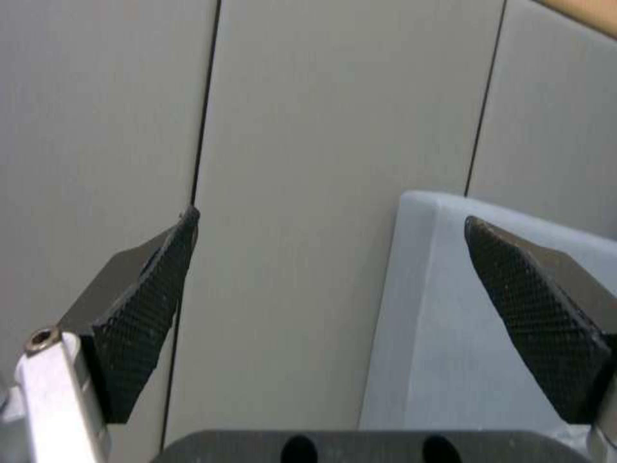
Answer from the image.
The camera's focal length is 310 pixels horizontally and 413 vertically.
Report the point-to-point distance between the surface at x=168, y=212 and the surface at x=180, y=65.
a: 5 inches
b: 8 inches
c: 12 inches
Answer: b: 8 inches
Report the point-to-point distance between the surface at x=162, y=73 and the surface at x=286, y=373.
a: 19 inches
b: 35 inches
Answer: a: 19 inches
Report the point-to-point distance between the surface at x=241, y=233 and the surface at x=464, y=66.
a: 20 inches
b: 11 inches
Answer: a: 20 inches
Is the surface at x=134, y=156 nearer to the point the photo was taken from than the surface at x=464, y=66?
a: No
b: Yes
Answer: b: Yes
